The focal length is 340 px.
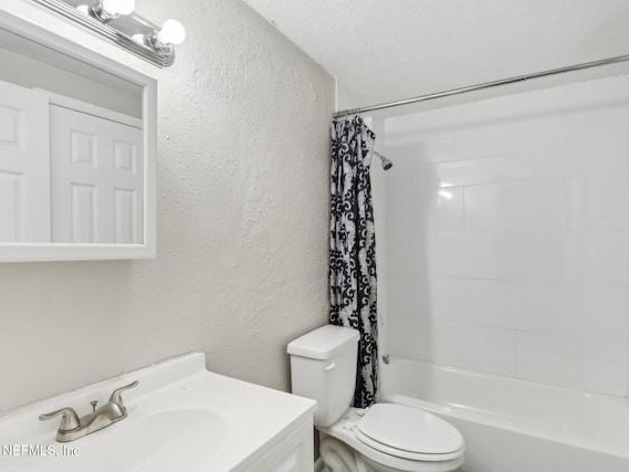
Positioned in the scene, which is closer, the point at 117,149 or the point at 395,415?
the point at 117,149

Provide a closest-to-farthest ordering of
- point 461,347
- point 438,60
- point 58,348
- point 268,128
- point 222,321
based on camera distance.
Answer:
point 58,348, point 222,321, point 268,128, point 438,60, point 461,347

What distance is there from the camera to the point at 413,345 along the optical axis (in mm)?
2492

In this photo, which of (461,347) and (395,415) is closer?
(395,415)

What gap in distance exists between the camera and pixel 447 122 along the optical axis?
242 centimetres

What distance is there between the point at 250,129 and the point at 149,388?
1012mm

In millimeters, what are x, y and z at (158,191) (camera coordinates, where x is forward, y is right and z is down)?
(1062, -491, -139)

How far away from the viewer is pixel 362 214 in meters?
1.91

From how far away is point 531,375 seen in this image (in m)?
2.14

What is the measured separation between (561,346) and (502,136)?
136cm

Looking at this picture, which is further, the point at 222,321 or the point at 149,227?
the point at 222,321

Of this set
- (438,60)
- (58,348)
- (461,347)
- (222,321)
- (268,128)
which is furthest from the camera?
(461,347)

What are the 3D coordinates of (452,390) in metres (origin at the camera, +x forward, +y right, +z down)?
(2.31, 0.94, 1.05)

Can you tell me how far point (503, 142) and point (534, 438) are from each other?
1.70m

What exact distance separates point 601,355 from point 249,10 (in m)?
2.59

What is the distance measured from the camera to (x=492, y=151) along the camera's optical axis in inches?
89.0

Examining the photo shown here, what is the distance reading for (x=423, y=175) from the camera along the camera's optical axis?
97.3 inches

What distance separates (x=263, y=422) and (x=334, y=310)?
43.3 inches

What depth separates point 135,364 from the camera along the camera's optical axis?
1.00 metres

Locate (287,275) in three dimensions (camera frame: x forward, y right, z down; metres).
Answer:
(1.63, -0.13, 0.19)

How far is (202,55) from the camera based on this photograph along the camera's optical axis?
1.20 meters

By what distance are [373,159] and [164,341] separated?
177 cm

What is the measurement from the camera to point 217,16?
4.13ft
